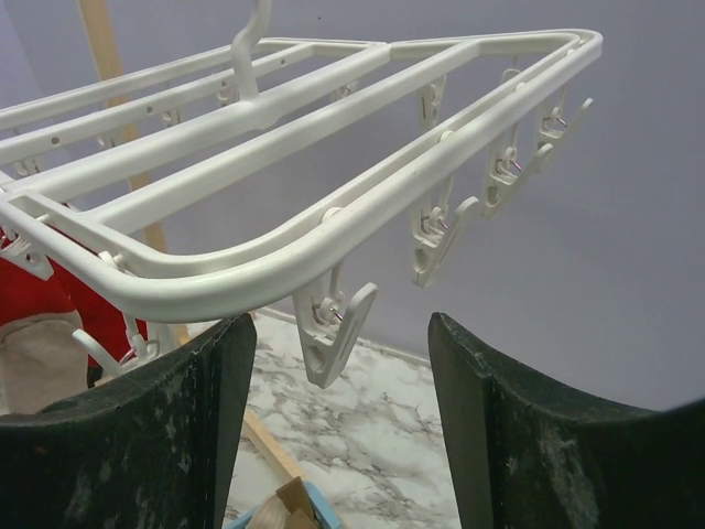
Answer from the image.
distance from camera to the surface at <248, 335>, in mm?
I'd say 139mm.

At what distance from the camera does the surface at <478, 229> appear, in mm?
It's roughly 564mm from the lens.

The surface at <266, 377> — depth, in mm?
I'd estimate 684mm.

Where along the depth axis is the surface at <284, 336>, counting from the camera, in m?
Depth: 0.761m.

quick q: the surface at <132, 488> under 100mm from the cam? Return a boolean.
true

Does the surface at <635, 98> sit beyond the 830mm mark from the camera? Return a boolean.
false

